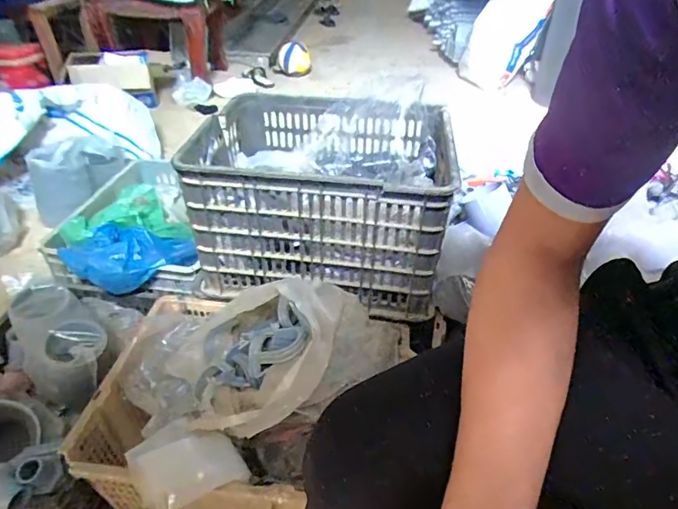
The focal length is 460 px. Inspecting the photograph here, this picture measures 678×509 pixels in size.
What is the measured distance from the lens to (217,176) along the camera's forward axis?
0.70 m

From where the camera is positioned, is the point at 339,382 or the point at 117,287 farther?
the point at 117,287

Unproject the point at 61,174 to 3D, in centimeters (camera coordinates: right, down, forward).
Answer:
(-85.7, -24.5, 142.0)

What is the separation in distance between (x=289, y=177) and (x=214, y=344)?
0.32 m

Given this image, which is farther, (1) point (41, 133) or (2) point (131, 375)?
(1) point (41, 133)

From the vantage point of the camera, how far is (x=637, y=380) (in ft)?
1.25

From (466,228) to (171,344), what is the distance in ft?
2.00

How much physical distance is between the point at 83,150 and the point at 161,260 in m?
0.76

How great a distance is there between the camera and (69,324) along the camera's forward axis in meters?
0.82

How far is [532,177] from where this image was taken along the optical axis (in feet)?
1.10

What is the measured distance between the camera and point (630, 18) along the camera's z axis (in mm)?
256

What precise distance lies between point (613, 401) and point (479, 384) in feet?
0.45

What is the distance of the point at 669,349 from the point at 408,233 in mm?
403

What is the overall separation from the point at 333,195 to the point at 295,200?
0.06 metres

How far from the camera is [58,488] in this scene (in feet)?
2.21

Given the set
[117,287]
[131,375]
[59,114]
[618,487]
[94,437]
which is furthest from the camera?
[59,114]

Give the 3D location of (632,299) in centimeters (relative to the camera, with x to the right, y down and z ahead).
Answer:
(26.4, 4.0, 41.4)

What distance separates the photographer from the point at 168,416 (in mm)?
716

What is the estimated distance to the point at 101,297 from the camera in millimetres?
998

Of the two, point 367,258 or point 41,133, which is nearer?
point 367,258

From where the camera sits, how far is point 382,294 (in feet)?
2.68

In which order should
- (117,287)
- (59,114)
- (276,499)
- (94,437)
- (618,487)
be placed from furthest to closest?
1. (59,114)
2. (117,287)
3. (94,437)
4. (276,499)
5. (618,487)

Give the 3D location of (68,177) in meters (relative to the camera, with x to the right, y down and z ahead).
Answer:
(-0.837, -0.239, 1.423)
